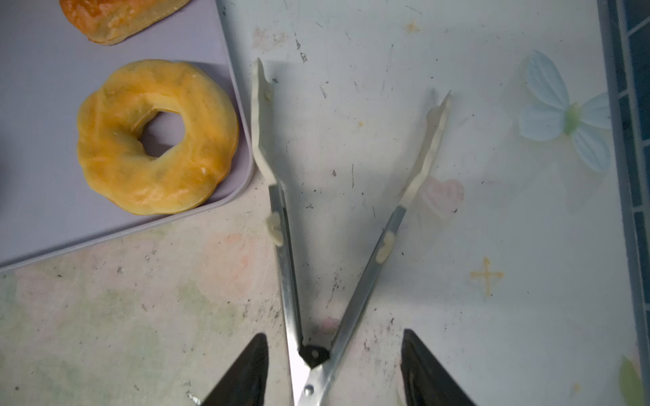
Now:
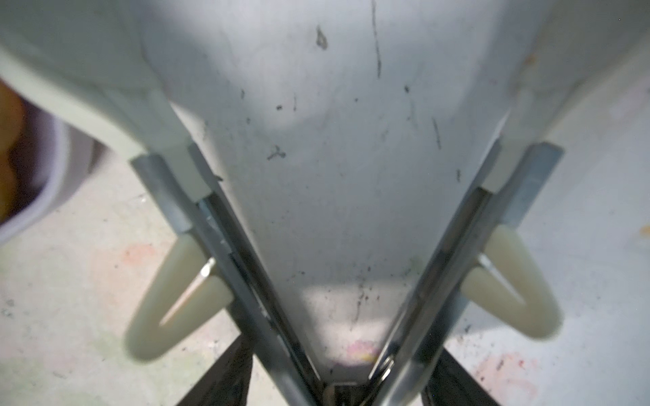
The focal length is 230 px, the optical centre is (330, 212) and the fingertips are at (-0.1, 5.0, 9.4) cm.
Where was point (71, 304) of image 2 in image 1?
[184, 259]
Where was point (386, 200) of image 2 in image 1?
[351, 235]
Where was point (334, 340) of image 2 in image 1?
[316, 313]
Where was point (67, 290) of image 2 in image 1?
[187, 251]
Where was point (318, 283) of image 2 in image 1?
[314, 272]
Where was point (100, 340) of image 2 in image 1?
[184, 286]
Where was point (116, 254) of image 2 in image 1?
[222, 236]
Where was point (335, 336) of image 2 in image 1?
[317, 310]
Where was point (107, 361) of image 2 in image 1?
[180, 302]
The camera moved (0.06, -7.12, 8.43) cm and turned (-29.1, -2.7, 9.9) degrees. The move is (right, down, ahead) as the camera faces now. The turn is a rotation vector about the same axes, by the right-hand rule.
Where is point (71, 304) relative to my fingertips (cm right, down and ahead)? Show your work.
Match in image 1: (184, 259)
Lens distortion: small
With the camera's turn undone = (184, 259) rotated by (29.1, 2.7, -9.9) degrees = (199, 164)
Parallax in y = 164 − 304 = -140 px
Pixels from centre = 164 − 212 = -48 px
Depth = (focal length × move down − pixels from centre × move ahead) ÷ parallax = (230 × (-7.12) − (-48) × 8.43) ÷ (-140) = (-1637.6 − (-404.64)) ÷ (-140) = -1232.96 ÷ (-140) = 8.8 cm
Right of the camera ≈ -10.0 cm
Down from the camera ≈ 3.3 cm
From the fingertips = (right, down, depth) − fingertips = (-10.0, 3.3, 8.8) − (-0.1, 5.0, 9.4) = (-9.9, -1.7, -0.6) cm
Between the fingers? no
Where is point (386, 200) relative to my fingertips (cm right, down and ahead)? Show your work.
Match in image 1: (351, 235)
Lens distortion: small
With the camera's turn undone = (351, 235) rotated by (29.1, 2.7, -9.9) degrees = (358, 107)
Parallax in y = 107 − 200 = -93 px
Pixels from centre = 107 − 212 = -105 px
Depth = (focal length × move down − pixels from centre × move ahead) ÷ parallax = (230 × (-7.12) − (-105) × 8.43) ÷ (-93) = (-1637.6 − (-885.15)) ÷ (-93) = -752.45 ÷ (-93) = 8.1 cm
Right of the camera = (x − centre x) × depth ÷ focal length = (386 − 330) × 8.1 ÷ 230 = 2.0 cm
Down from the camera = (y − centre y) × depth ÷ focal length = (200 − 212) × 8.1 ÷ 230 = -0.4 cm
From the fingertips = (right, down, depth) − fingertips = (2.0, -0.4, 8.1) − (-0.1, 5.0, 9.4) = (2.1, -5.4, -1.3) cm
Between the fingers? no
